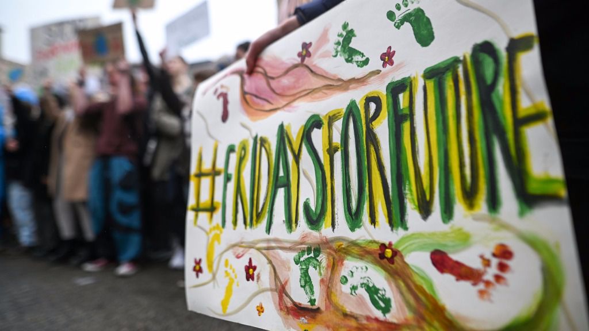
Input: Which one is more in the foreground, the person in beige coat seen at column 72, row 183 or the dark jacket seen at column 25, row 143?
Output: person in beige coat
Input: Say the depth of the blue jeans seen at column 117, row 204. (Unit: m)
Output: 3.67
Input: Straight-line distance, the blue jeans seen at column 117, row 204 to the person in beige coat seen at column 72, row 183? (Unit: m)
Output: 0.63
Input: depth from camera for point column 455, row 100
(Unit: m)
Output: 1.48
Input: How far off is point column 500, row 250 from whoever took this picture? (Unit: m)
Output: 1.38
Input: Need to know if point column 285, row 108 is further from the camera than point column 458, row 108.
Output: yes
